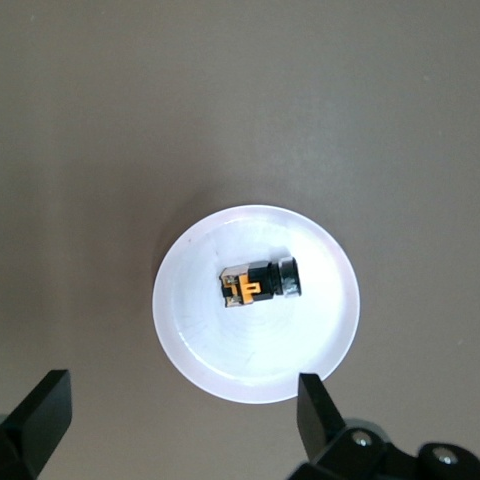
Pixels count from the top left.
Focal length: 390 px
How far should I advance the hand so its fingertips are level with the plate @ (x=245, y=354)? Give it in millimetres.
198 millimetres
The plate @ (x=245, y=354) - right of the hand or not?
yep
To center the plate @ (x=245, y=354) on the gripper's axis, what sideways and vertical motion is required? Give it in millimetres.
43 millimetres right / 72 millimetres down
